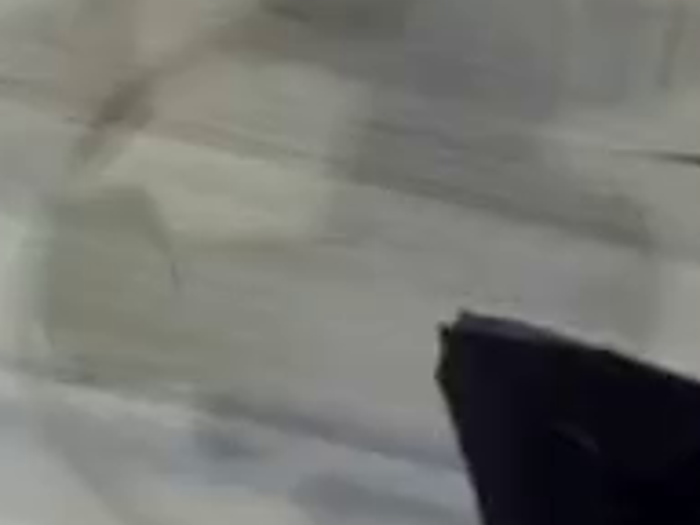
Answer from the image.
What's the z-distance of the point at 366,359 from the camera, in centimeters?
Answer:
approx. 45.8 centimeters
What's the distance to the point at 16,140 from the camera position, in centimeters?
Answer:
approx. 43.1 centimeters
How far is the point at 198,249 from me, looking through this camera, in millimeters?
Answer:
approx. 445 millimeters
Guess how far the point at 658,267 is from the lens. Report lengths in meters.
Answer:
approx. 0.467 meters
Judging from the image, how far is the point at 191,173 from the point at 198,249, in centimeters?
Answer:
approx. 2.6 centimeters
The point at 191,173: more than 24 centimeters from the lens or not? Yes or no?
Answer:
yes
